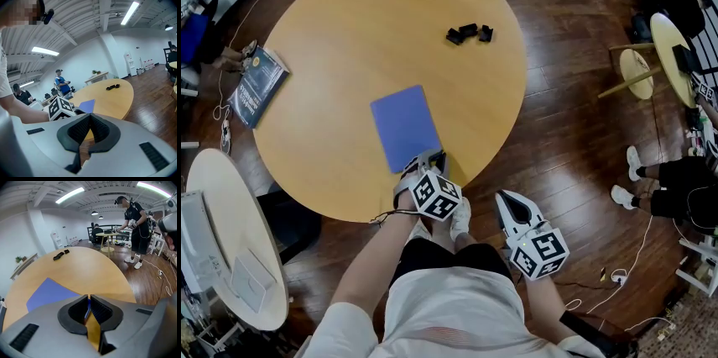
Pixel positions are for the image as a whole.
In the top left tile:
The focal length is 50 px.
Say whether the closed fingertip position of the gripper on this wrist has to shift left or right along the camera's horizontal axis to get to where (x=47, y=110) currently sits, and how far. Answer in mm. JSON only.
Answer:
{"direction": "left", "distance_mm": 721}

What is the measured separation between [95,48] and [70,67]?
179.2 cm

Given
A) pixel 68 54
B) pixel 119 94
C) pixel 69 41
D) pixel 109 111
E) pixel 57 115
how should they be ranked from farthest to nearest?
pixel 68 54 > pixel 69 41 > pixel 119 94 > pixel 109 111 > pixel 57 115

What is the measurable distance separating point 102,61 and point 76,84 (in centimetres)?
207.1

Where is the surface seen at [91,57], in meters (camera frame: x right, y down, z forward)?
(0.167, -1.651, 2.543)

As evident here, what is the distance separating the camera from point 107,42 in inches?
76.23

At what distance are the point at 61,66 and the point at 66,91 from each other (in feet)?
6.506

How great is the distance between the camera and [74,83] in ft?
10.696

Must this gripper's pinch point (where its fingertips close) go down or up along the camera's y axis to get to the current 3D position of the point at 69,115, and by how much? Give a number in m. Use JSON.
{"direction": "down", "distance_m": 0.034}

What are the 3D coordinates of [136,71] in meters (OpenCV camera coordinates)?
(2.465, -0.882, 2.040)

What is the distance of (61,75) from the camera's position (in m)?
3.189

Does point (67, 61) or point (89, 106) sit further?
point (67, 61)

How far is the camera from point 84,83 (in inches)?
123.92

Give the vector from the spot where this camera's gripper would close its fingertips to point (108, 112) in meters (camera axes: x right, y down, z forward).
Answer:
(0.112, 0.082, 0.156)

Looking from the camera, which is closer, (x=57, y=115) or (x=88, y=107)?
(x=57, y=115)

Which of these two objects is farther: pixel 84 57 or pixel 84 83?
pixel 84 83

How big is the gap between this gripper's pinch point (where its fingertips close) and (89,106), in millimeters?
306

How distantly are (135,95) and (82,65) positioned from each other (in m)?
2.765

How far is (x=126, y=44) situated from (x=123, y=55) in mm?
652

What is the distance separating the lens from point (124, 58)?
222.3 centimetres

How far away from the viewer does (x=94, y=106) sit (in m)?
0.367

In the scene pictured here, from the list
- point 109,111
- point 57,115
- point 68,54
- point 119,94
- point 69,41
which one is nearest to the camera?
point 57,115

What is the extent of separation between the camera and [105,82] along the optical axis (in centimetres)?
78.9

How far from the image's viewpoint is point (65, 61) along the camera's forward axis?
9.258 feet

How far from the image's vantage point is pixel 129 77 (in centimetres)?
226.6

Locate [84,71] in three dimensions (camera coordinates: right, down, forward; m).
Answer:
(-0.230, -0.954, 2.893)

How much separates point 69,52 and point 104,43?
6.468 ft
